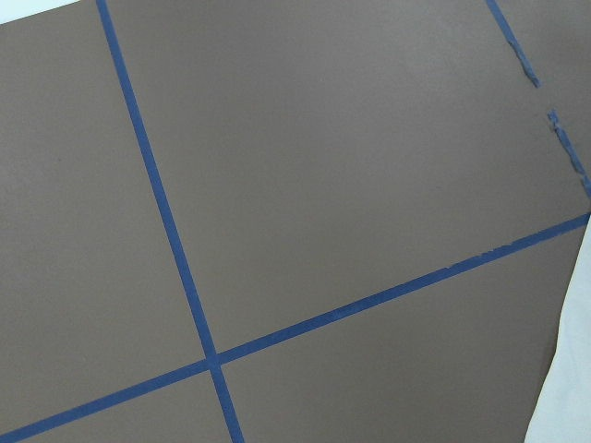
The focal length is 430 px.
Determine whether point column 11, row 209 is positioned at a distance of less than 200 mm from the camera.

No.

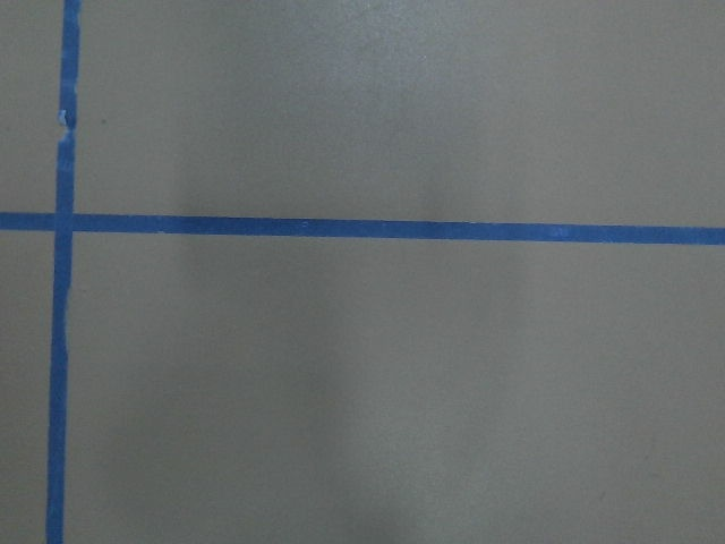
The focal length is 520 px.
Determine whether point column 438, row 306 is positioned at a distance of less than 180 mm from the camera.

No.

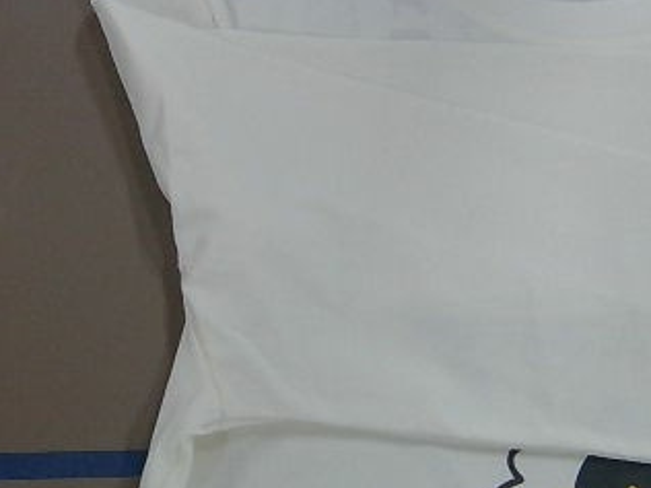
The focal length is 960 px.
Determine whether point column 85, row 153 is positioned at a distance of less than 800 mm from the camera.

Yes.

